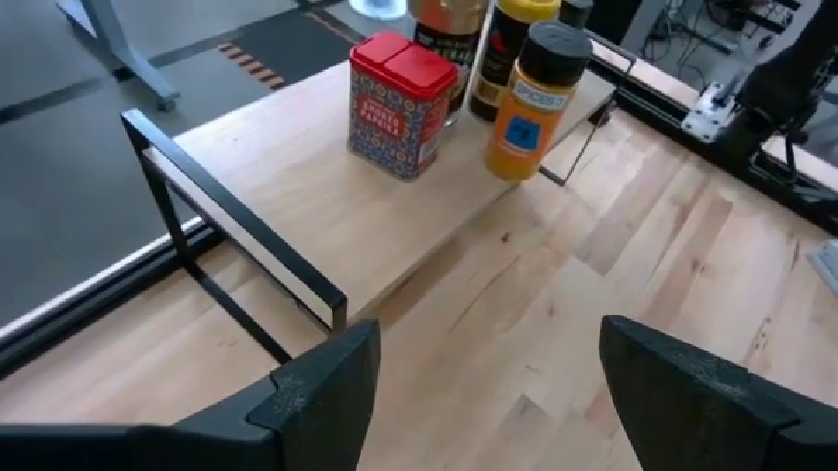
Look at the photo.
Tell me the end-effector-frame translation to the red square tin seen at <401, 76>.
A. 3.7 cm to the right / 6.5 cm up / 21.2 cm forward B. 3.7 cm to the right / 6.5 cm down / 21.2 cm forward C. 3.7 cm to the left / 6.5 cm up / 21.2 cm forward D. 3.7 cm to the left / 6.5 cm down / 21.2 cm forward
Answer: C. 3.7 cm to the left / 6.5 cm up / 21.2 cm forward
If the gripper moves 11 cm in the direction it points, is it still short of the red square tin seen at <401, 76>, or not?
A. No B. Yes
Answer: B. Yes
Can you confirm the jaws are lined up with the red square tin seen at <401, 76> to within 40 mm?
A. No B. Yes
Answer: A. No
